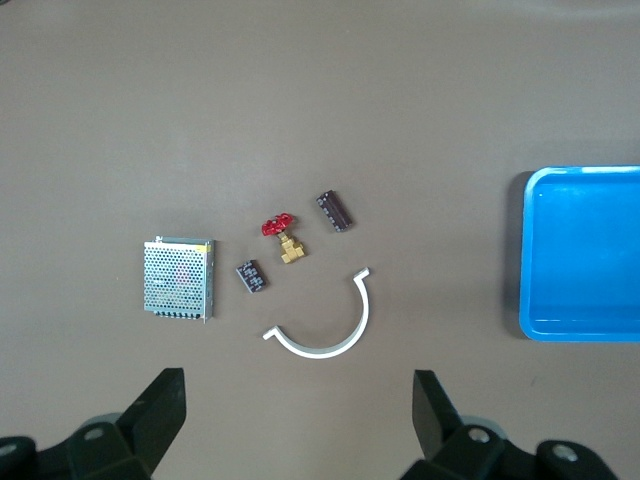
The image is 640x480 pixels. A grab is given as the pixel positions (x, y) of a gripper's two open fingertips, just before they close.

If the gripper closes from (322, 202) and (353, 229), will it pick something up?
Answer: No

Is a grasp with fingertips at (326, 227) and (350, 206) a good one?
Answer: Yes

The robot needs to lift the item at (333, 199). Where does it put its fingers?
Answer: [[322, 219], [347, 202]]

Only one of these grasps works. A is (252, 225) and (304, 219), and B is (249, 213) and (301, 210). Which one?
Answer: A

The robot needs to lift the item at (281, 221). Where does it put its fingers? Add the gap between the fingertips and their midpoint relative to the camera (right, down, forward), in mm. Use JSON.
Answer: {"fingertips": [[272, 211], [284, 236]], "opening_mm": 43, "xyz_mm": [-69, -31, 606]}

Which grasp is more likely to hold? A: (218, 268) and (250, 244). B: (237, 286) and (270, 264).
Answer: B

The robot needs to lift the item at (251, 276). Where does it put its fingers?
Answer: [[241, 282], [265, 267]]

